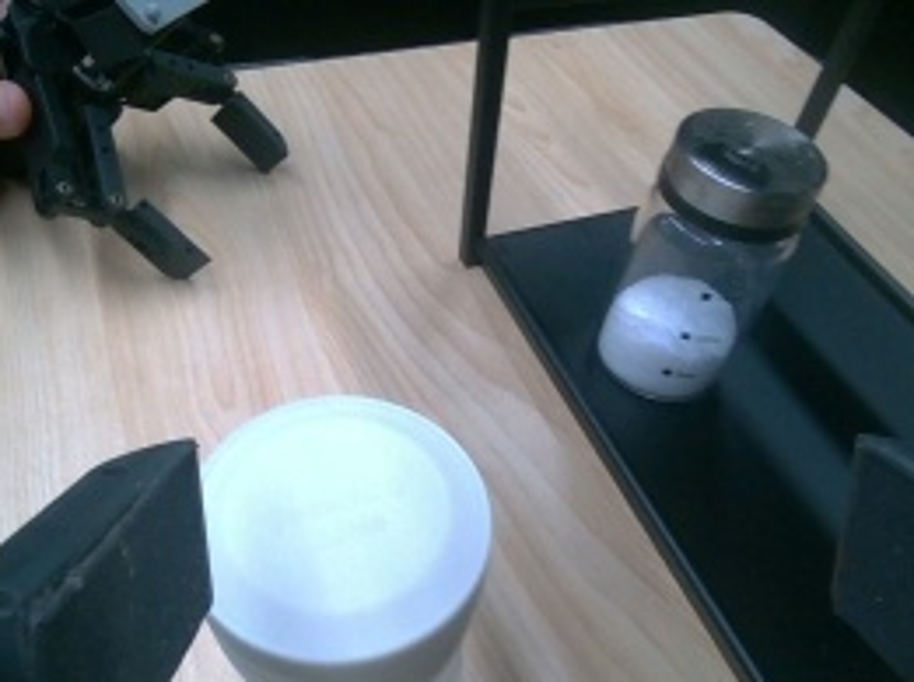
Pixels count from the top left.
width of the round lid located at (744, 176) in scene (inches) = 2.0
